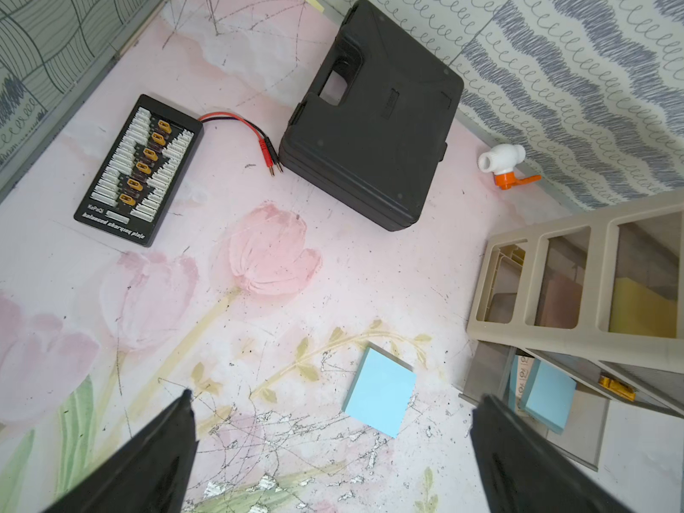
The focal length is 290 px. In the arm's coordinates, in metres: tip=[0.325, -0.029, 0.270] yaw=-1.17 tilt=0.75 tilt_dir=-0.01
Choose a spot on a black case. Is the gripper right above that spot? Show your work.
Black case: at (364, 146)
Spot straight below the gripper: (258, 343)
Error right in the picture ≈ 0.105 m
Error up in the picture ≈ 0.211 m
Picture right, in the arm's axes = (cos(yaw), sin(yaw)) = (cos(-1.17), sin(-1.17)) = (0.390, -0.921)
Picture up, in the arm's axes = (-sin(yaw), cos(yaw)) = (0.921, 0.390)
Move = error right · picture right + error up · picture up = 0.105 · (0.390, -0.921) + 0.211 · (0.921, 0.390) = (0.235, -0.014) m
Target = tip + move = (0.325, -0.029) + (0.235, -0.014) = (0.560, -0.043) m
Distance to move = √(0.235² + (-0.014)²) = 0.235 m
Lined up (within 0.02 m)? 0.235 ≥ 0.02, so no
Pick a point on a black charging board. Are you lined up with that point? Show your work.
Black charging board: at (125, 204)
Spot straight below the gripper: (258, 343)
Error right in the picture ≈ -0.140 m
Error up in the picture ≈ 0.135 m
Picture right, in the arm's axes = (cos(yaw), sin(yaw)) = (cos(-1.17), sin(-1.17)) = (0.390, -0.921)
Picture up, in the arm's axes = (-sin(yaw), cos(yaw)) = (0.921, 0.390)
Move = error right · picture right + error up · picture up = -0.140 · (0.390, -0.921) + 0.135 · (0.921, 0.390) = (0.070, 0.182) m
Target = tip + move = (0.325, -0.029) + (0.070, 0.182) = (0.395, 0.153) m
Distance to move = √(0.070² + 0.182²) = 0.195 m
Lined up (within 0.02 m)? 0.195 ≥ 0.02, so no
